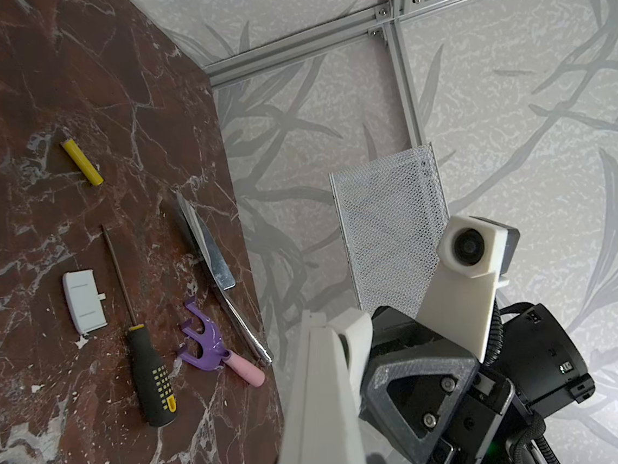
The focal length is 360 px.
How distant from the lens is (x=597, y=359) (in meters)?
0.62

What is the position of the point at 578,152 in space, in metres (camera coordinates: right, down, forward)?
(0.497, -0.135, 0.651)

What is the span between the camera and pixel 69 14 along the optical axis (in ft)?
1.36

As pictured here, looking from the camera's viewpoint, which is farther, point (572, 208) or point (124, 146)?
point (572, 208)

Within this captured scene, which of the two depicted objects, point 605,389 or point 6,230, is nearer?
point 6,230

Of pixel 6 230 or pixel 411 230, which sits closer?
pixel 6 230

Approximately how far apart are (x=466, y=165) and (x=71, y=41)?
2.018 ft

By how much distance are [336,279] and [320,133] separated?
10.86 inches

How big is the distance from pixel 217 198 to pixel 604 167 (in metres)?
0.70

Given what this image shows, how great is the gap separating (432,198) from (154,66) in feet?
1.56

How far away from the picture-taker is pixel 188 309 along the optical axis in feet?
1.56

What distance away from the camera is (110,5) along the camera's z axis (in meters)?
0.49

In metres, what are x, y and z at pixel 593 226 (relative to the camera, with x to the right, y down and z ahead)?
(0.526, -0.009, 0.638)

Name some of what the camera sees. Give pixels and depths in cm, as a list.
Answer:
- small white battery cover (85, 301): 32.7 cm
- screwdriver (148, 375): 35.3 cm

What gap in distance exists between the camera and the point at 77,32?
41.8cm

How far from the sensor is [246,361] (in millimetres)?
548

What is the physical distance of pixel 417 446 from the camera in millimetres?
186

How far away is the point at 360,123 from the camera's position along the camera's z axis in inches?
29.08
